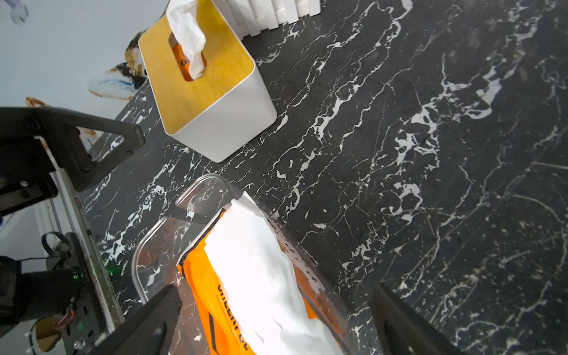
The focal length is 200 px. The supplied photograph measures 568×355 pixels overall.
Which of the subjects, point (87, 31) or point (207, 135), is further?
point (87, 31)

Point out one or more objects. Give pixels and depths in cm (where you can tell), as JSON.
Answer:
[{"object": "orange tissue paper pack", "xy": [200, 277], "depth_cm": 18.9}, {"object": "clear tissue box", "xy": [147, 245]}]

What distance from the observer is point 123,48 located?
44.9 cm

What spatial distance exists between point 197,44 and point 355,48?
223 mm

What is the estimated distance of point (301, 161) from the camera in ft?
0.896

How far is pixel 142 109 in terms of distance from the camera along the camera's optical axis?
42.3 centimetres

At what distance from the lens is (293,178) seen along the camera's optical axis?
27.0cm

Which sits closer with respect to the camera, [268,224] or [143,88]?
[268,224]

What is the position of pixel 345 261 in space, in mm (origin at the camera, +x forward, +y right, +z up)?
(222, 78, -85)

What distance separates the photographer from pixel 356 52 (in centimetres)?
29.2

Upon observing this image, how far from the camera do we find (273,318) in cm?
13.1

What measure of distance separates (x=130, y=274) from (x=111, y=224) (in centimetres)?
10.3

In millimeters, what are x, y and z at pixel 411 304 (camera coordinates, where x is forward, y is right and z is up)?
(194, 133, -114)

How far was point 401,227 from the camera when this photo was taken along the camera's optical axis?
214mm

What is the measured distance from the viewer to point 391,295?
3.19 inches

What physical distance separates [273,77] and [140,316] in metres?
0.334

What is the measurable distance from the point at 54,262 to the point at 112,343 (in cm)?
45.7

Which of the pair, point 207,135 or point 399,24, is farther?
point 399,24
